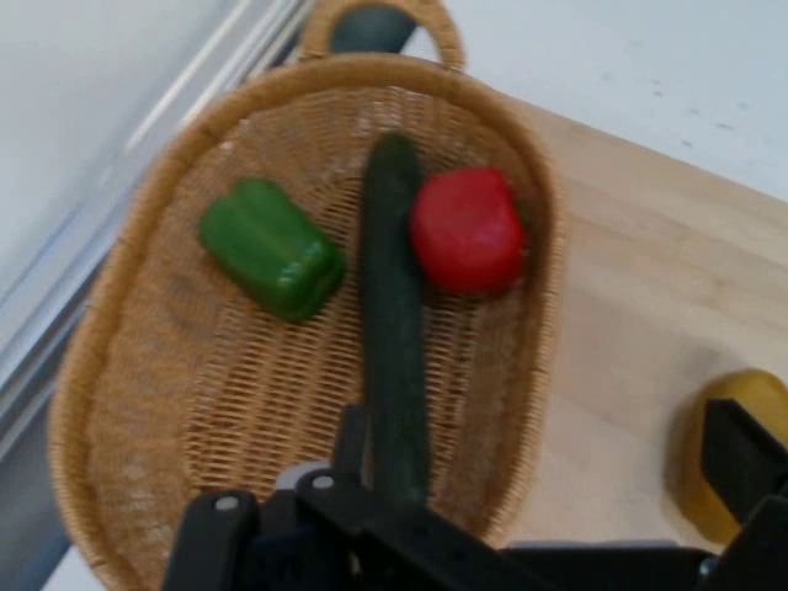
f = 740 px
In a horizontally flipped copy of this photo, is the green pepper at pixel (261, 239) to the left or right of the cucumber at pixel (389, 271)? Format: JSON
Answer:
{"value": "right"}
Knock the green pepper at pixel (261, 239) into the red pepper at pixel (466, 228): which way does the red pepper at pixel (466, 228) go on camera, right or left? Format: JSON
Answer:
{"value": "right"}
